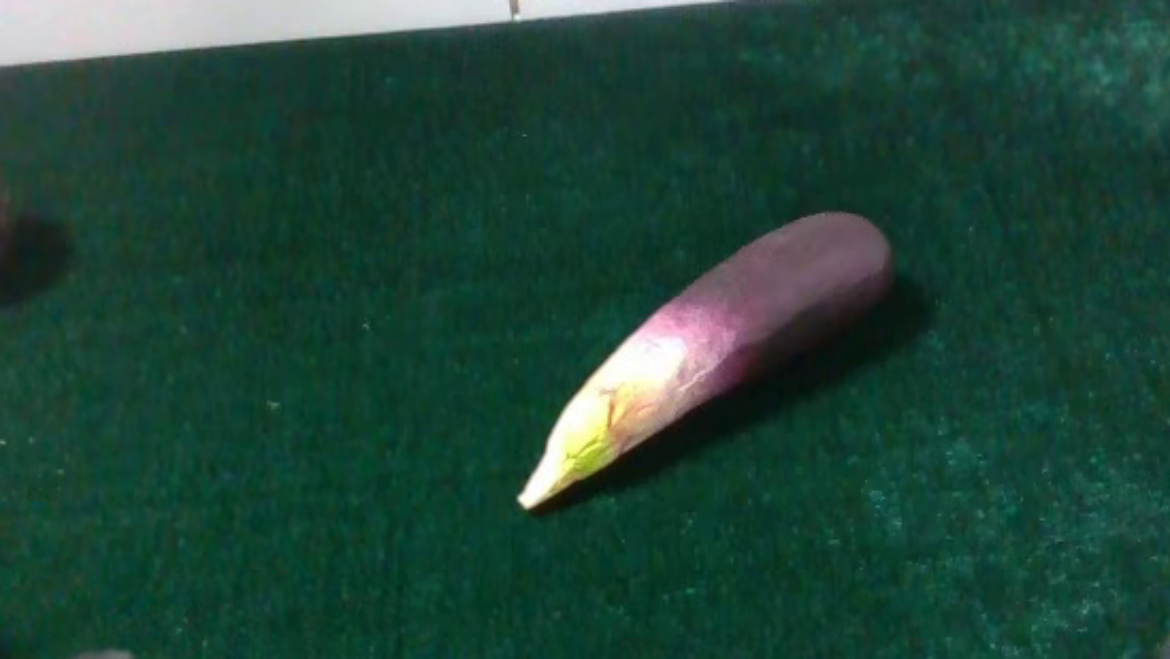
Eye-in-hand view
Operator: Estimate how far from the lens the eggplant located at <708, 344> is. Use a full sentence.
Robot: The estimated depth of the eggplant located at <708, 344> from the camera is 46.7 centimeters.
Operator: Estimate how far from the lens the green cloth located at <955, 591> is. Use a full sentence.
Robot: The estimated depth of the green cloth located at <955, 591> from the camera is 43.6 centimeters.
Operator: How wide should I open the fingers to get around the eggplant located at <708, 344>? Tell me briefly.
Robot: In reality, the eggplant located at <708, 344> is 3.9 centimeters wide.
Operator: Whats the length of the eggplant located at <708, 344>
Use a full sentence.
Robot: Tip to tip, the eggplant located at <708, 344> measures about 15.0 centimeters.
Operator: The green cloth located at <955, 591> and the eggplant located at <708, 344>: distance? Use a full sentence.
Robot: A string stretched from the green cloth located at <955, 591> to the eggplant located at <708, 344> would measure 12.0 centimeters.
